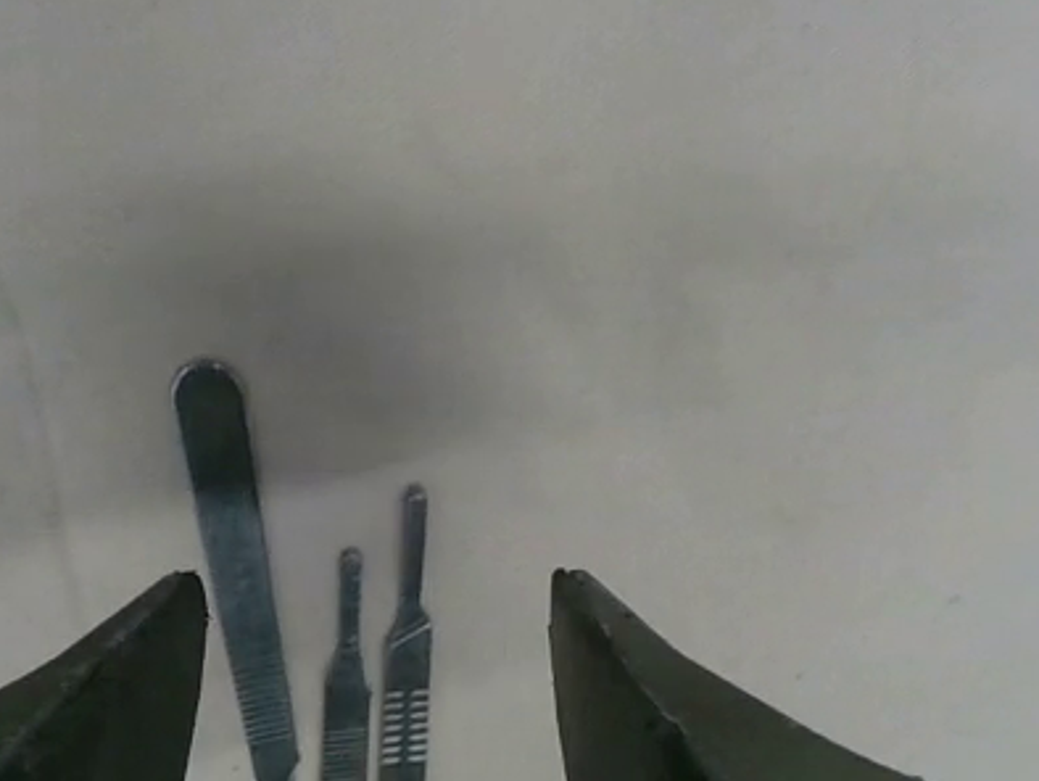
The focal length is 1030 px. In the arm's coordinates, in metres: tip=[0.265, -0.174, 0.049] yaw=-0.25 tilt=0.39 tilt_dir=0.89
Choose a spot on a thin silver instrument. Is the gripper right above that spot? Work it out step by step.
Thin silver instrument: pixel (204, 386)
Going straight down, the gripper lands at: (353, 467)
Gap right in the picture ≈ -0.023 m
Gap up in the picture ≈ 0.018 m
Picture right, in the arm's axes = (cos(yaw), sin(yaw)) = (cos(-0.25), sin(-0.25)) = (0.969, -0.247)
Picture up, in the arm's axes = (-sin(yaw), cos(yaw)) = (0.247, 0.969)
Move = gap right * picture right + gap up * picture up = -0.023 * (0.969, -0.247) + 0.018 * (0.247, 0.969) = (-0.018, 0.023) m
Target = tip + move = (0.265, -0.174) + (-0.018, 0.023) = (0.247, -0.151) m
Distance to move = sqrt((-0.018)^2 + 0.023^2) = 0.029 m
Lined up (within 0.02 m)? 0.029 >= 0.02, so no
